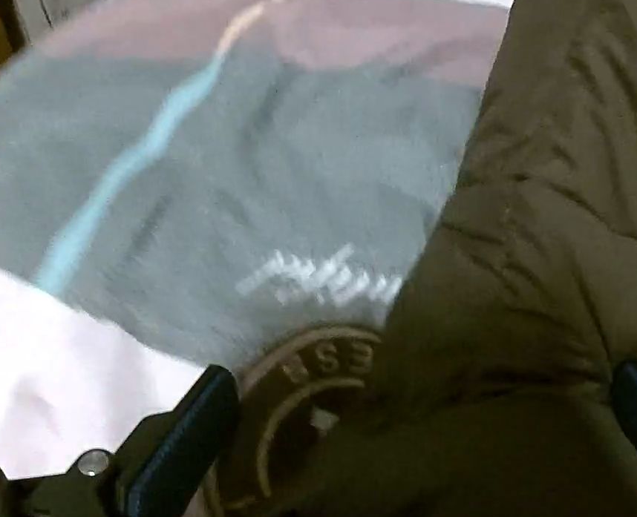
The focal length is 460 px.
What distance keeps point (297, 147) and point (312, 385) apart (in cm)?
9.8

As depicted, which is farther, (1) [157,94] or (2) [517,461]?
(1) [157,94]

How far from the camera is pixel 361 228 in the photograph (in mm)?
153

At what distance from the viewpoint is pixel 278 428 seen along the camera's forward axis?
11.6cm

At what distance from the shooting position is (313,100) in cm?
19.7

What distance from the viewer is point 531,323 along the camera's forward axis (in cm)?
10.4

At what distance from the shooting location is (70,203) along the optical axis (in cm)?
17.8

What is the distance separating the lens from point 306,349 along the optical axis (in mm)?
129

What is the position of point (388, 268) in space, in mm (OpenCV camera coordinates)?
(22, 3, 142)

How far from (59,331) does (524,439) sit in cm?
14.8

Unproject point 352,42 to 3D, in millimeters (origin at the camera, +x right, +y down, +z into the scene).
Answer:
(14, -114, 224)

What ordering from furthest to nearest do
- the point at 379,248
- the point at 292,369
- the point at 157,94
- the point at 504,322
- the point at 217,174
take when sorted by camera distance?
the point at 157,94, the point at 217,174, the point at 379,248, the point at 292,369, the point at 504,322

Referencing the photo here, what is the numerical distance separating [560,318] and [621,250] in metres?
0.026

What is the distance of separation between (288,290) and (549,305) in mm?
77

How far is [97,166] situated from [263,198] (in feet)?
0.290

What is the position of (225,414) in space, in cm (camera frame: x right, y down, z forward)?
(-2.3, 3.6, 10.3)

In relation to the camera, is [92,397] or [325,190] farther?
[325,190]

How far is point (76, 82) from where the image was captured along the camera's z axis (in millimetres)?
241

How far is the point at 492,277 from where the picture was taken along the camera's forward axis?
0.367 feet

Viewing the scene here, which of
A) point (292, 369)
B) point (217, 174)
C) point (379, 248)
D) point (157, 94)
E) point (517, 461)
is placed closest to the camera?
point (517, 461)

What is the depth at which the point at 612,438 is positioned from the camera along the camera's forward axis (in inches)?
3.19

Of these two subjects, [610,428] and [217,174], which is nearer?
[610,428]

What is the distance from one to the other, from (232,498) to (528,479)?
0.073 m
